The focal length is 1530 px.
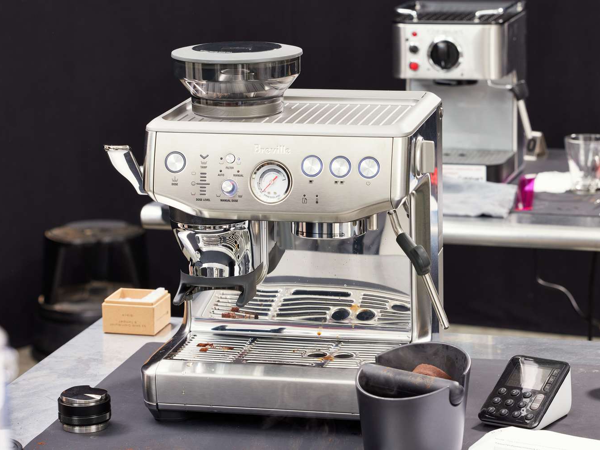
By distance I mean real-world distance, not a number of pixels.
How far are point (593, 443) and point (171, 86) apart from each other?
434 centimetres

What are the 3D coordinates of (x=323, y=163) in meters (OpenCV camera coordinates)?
(0.03, -0.08, 1.89)

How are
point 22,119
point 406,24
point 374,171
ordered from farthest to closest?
point 22,119, point 406,24, point 374,171

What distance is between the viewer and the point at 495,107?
4.24 metres

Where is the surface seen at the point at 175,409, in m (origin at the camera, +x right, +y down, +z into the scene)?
(-0.17, 0.25, 2.04)

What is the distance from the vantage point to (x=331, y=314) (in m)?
2.23

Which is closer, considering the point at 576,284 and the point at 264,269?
the point at 264,269

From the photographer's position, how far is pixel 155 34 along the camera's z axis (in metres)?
5.95

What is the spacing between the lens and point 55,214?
597 centimetres

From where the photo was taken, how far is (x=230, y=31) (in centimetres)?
603

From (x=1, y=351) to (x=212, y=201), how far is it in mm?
985

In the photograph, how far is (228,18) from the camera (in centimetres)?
602

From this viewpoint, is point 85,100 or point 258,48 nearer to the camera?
point 258,48

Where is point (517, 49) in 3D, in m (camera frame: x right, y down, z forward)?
(0.60, -0.48, 4.21)

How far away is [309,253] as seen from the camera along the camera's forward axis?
7.30 ft

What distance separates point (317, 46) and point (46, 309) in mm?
1607

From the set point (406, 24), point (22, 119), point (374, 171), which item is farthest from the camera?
point (22, 119)

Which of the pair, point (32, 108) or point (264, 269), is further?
point (32, 108)

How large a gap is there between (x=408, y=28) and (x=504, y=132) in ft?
1.46

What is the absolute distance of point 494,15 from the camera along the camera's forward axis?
4.07m

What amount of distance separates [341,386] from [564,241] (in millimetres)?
1725

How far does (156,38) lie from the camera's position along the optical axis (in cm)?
596

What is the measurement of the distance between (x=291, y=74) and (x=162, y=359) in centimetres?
43
